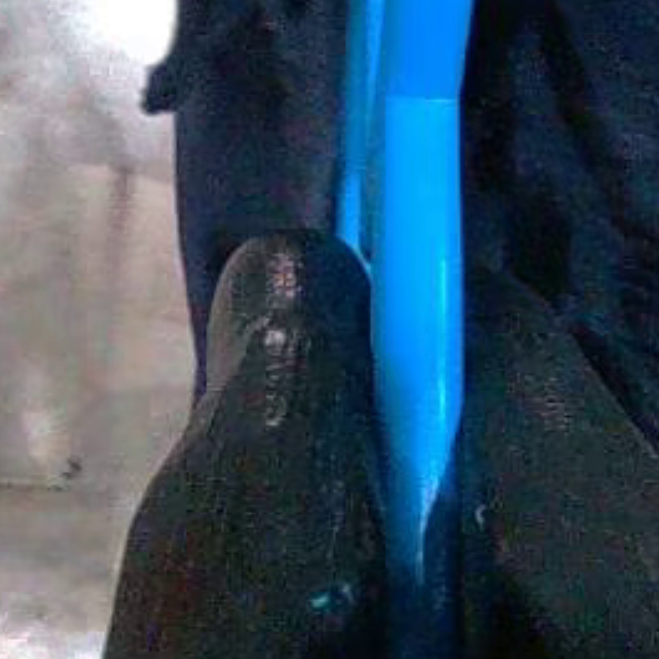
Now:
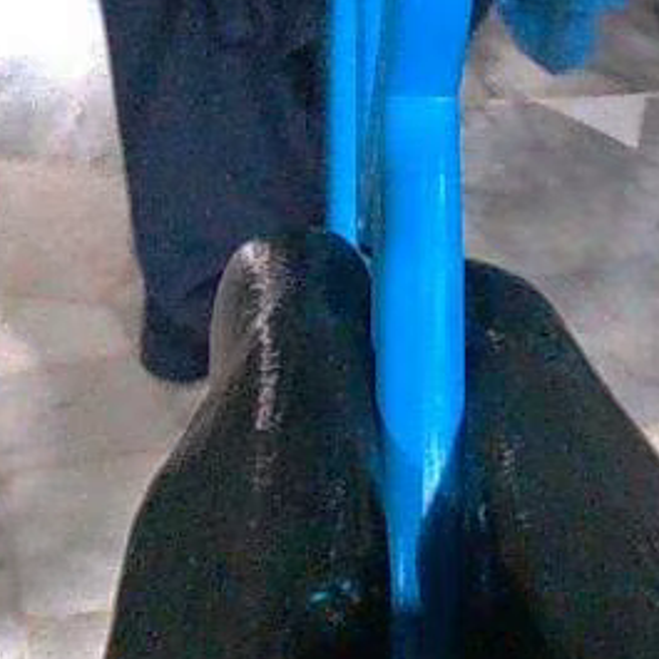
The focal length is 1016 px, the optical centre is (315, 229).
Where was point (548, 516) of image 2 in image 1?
on the gripper
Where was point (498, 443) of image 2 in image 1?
on the gripper
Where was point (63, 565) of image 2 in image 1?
hidden
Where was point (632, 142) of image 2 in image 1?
out of view
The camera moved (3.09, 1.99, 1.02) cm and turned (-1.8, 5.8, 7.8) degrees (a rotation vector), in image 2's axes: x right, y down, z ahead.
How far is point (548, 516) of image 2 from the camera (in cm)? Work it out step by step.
Same point in image 1: it moves with the camera, so can't triangulate
Depth: about 6.1 cm
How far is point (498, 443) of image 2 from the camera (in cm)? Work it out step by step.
Same point in image 1: it moves with the camera, so can't triangulate
Depth: about 6.5 cm
